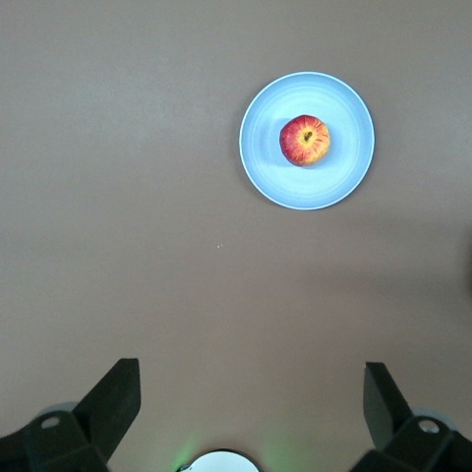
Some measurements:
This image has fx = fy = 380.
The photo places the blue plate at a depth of fifty-six centimetres.
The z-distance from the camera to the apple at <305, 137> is fifty-one centimetres.
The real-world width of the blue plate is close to twenty centimetres.
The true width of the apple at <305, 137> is seven centimetres.
